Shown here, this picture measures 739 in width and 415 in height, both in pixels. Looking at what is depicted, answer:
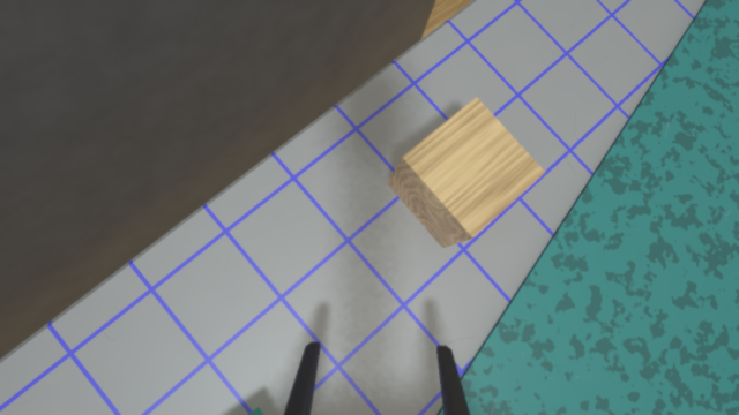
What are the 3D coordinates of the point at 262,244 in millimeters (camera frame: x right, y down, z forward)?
(-46, 16, 175)

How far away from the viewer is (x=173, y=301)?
167 mm

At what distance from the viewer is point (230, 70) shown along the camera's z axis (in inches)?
24.58

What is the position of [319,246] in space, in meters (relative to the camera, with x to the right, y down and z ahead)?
(-0.022, 0.017, 0.178)

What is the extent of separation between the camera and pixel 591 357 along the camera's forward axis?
7.01 inches

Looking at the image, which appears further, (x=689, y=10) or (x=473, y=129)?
(x=689, y=10)

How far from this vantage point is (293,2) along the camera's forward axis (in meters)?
0.599

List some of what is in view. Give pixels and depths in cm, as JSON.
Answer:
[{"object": "block", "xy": [463, 174], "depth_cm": 15.0}]

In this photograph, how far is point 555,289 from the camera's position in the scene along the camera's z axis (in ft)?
0.598

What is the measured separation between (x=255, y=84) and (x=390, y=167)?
59.4cm

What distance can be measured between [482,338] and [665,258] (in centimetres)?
9.6

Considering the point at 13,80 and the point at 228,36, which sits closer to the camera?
the point at 13,80

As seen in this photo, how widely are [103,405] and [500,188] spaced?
17.3 centimetres

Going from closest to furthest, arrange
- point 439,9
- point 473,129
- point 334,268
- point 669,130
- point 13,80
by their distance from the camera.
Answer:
point 473,129 < point 334,268 < point 669,130 < point 13,80 < point 439,9

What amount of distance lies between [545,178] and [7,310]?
93.5 cm

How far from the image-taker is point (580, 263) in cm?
18.6

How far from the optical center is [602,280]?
7.30 inches

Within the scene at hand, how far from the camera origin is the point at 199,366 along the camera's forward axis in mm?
164
